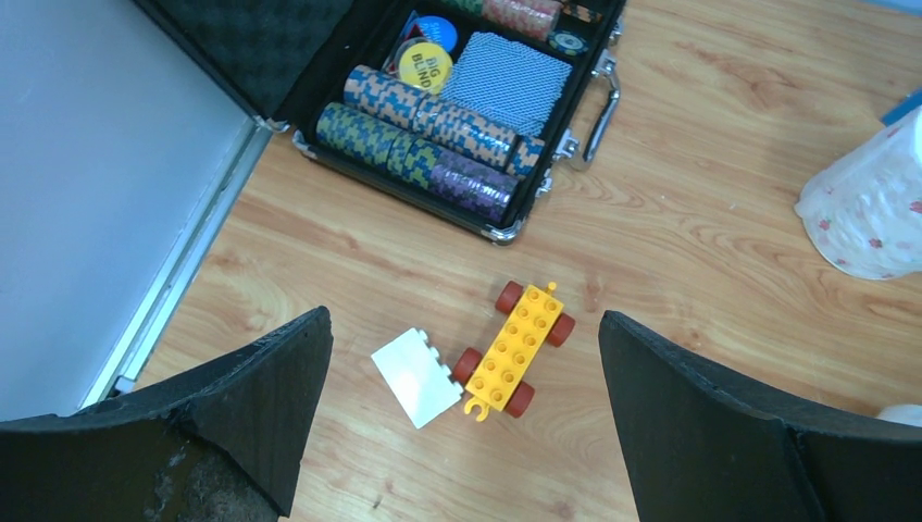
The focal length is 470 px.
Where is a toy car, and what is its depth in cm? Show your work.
Pixel: (490, 372)
Opposite edges: (478, 406), (555, 285)
Span in the image = sqrt((555 - 478)^2 + (406 - 285)^2) = 143 px
Actual span: about 11.0 cm
Distance = focal length * actual span / span in the image = 470 * 11.0 / 143 = 36.2 cm
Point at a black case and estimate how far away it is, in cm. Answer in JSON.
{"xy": [279, 49], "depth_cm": 38.2}
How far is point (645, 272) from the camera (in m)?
0.406
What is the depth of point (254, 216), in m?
0.411
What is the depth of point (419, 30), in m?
0.448
